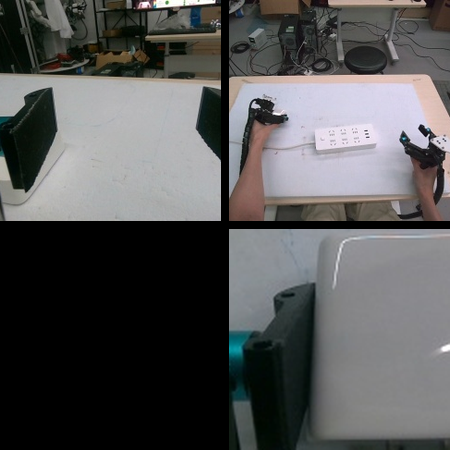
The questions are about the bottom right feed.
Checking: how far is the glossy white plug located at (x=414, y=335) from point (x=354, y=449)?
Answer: 39 millimetres
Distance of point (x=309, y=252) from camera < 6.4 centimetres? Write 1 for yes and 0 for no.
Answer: 0
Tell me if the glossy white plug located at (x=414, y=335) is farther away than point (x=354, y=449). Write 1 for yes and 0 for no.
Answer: 0
